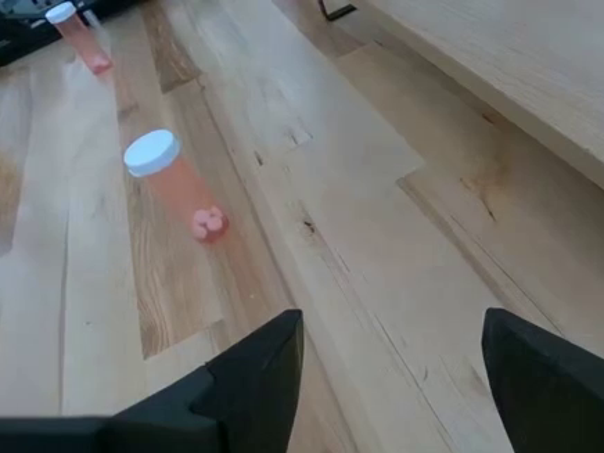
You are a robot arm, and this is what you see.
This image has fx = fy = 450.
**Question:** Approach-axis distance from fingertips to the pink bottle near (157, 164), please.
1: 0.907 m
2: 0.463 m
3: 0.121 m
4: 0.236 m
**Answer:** 3

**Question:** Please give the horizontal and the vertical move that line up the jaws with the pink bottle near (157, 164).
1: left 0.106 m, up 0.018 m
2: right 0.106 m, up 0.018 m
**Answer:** 1

